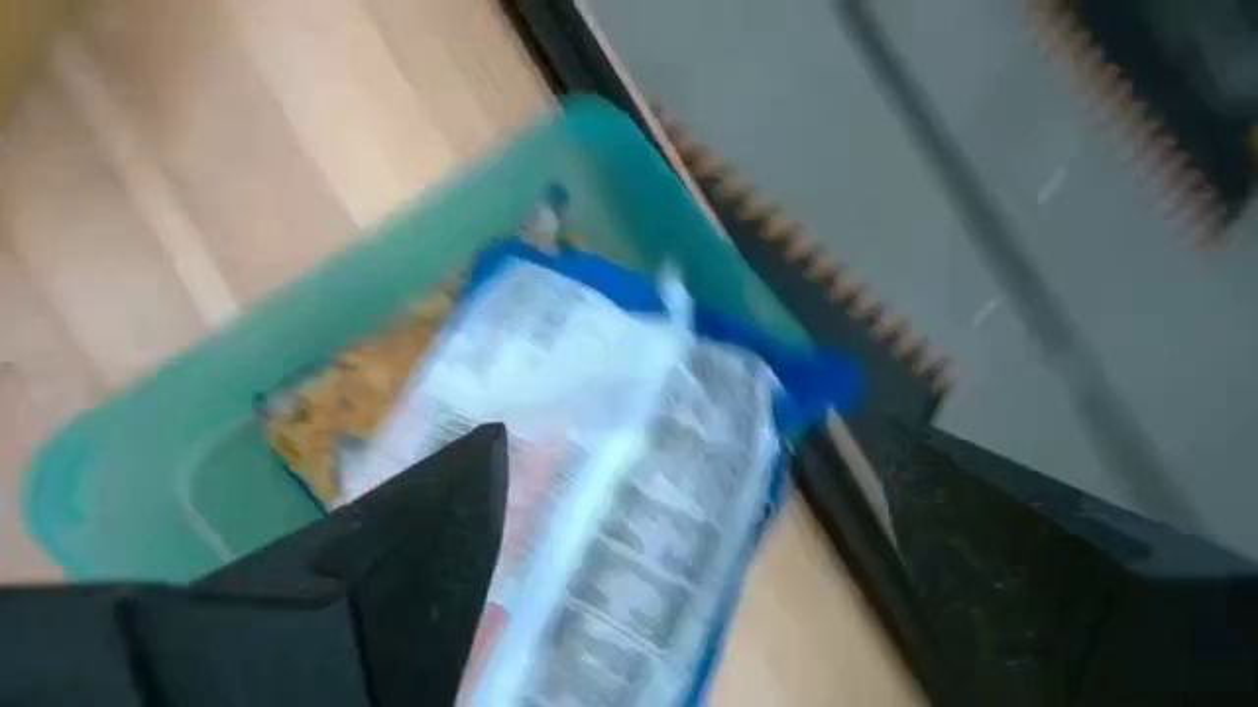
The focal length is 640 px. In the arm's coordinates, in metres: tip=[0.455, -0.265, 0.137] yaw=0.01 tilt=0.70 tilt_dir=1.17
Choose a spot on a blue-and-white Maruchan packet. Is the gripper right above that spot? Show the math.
Blue-and-white Maruchan packet: pixel (588, 452)
Spot straight below the gripper: (598, 484)
Gap right in the picture: about -0.002 m
Gap up in the picture: about 0.008 m
Picture right, in the arm's axes = (cos(yaw), sin(yaw)) = (cos(0.01), sin(0.01)) = (1.000, 0.010)
Picture up, in the arm's axes = (-sin(yaw), cos(yaw)) = (-0.010, 1.000)
Move = gap right * picture right + gap up * picture up = -0.002 * (1.000, 0.010) + 0.008 * (-0.010, 1.000) = (-0.002, 0.008) m
New position = tip + move = (0.455, -0.265) + (-0.002, 0.008) = (0.453, -0.257) m
Distance to move = sqrt((-0.002)^2 + 0.008^2) = 0.008 m
Lined up (within 0.02 m)? 0.008 < 0.02, so yes
